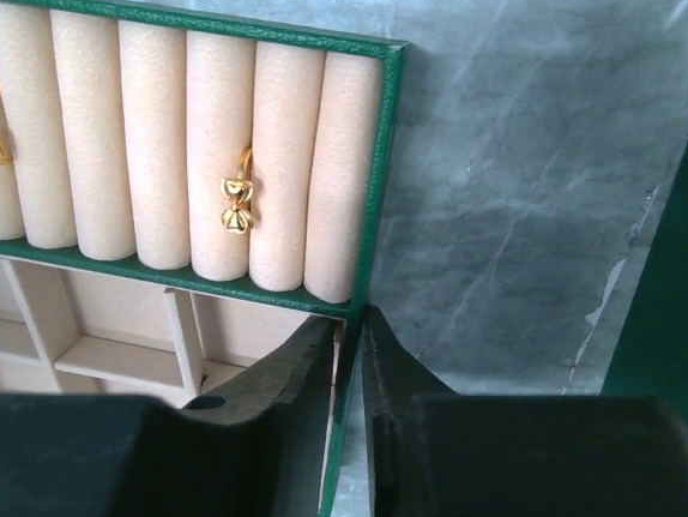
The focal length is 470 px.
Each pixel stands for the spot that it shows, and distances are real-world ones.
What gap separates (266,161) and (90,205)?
51mm

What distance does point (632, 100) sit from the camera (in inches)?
4.42

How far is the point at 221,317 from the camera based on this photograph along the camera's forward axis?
159 mm

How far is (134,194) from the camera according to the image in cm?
12.6

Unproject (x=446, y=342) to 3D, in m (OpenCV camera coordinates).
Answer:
(0.033, 0.027, 0.152)

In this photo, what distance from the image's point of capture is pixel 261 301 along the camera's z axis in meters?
0.13

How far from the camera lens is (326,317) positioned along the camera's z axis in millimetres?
132

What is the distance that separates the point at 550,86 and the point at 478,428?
10.7 centimetres

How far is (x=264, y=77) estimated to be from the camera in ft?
0.35

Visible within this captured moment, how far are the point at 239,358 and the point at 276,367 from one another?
0.08 metres

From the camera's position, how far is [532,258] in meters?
0.14

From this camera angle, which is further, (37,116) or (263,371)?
(37,116)

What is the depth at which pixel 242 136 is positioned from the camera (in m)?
0.11

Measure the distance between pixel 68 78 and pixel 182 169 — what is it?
0.03m

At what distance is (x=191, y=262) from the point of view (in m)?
0.14

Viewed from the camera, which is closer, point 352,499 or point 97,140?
point 97,140

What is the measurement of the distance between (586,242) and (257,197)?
0.09 metres

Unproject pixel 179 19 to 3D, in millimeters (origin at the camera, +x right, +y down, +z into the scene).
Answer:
(-36, -52, 103)

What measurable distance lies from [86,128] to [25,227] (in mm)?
41

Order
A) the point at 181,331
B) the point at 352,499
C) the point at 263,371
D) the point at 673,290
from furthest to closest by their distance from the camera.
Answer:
the point at 352,499, the point at 181,331, the point at 673,290, the point at 263,371

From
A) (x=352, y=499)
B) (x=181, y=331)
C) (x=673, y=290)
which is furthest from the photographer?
(x=352, y=499)

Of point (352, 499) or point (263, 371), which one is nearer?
point (263, 371)

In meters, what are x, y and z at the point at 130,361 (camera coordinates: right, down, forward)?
(-0.073, 0.035, 0.164)
